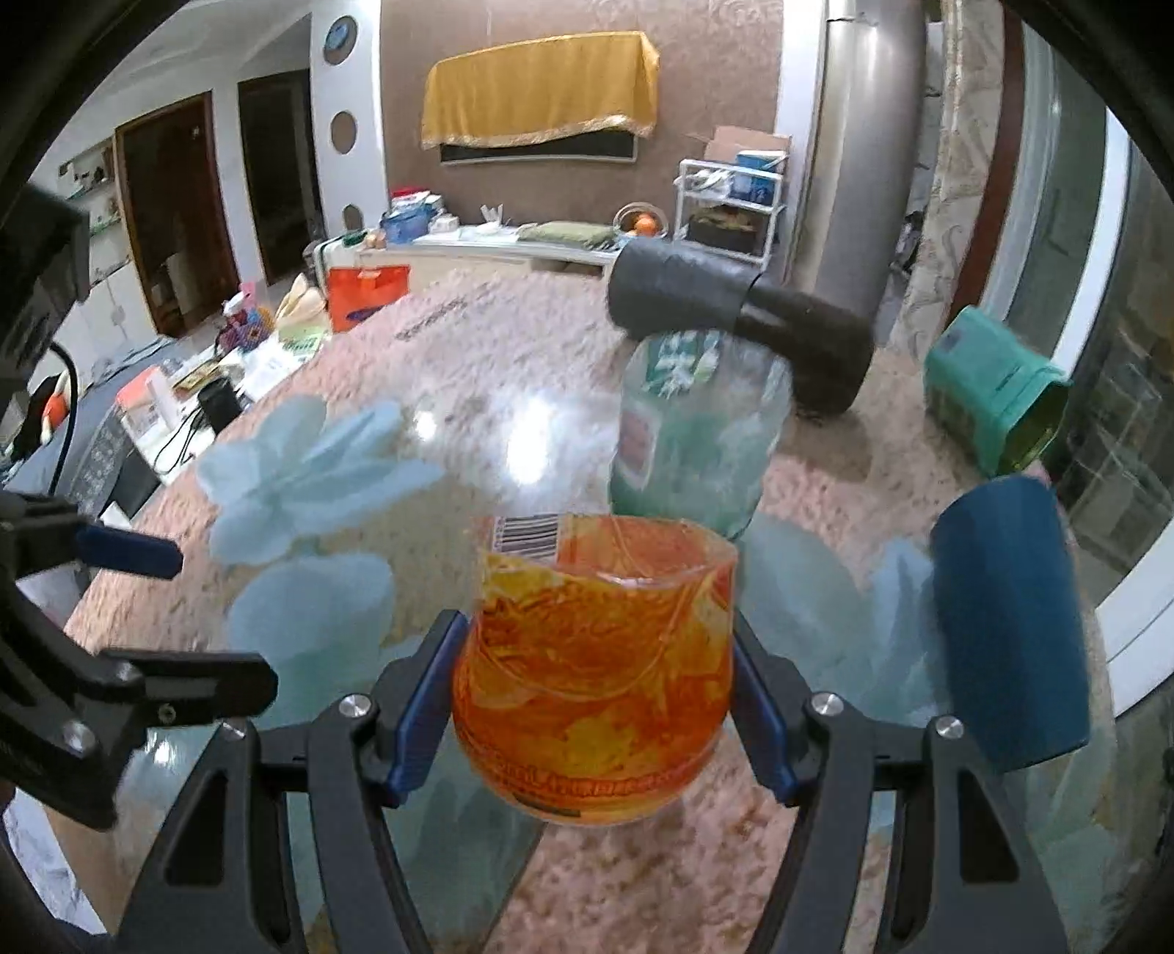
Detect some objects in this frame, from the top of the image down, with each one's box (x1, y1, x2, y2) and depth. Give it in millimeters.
- cardboard box: [704, 126, 791, 164], 1118 mm
- white storage rack: [673, 159, 786, 270], 1152 mm
- red bag: [327, 265, 410, 333], 710 mm
- black cup: [197, 377, 242, 434], 456 mm

